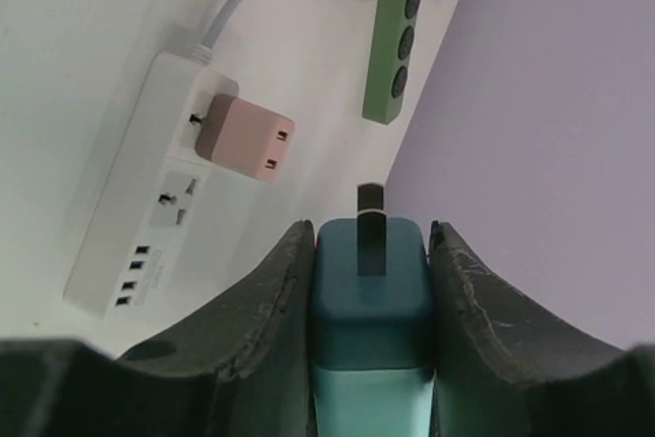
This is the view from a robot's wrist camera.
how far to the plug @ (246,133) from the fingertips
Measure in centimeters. 21.2 centimetres
